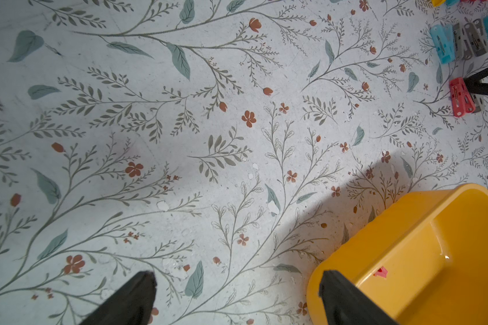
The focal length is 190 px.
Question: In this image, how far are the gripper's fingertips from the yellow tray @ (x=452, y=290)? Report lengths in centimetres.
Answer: 34.3 centimetres

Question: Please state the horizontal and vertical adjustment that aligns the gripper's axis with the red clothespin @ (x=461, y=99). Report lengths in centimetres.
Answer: right by 33.7 centimetres and up by 4.6 centimetres

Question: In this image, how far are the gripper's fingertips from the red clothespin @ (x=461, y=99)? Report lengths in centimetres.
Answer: 42.6 centimetres

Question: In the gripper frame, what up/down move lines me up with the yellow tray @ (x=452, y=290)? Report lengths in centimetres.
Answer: down by 16.8 centimetres

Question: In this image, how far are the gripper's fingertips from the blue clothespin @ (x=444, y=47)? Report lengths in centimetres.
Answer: 44.5 centimetres

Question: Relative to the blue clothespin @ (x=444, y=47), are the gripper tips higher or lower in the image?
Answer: lower

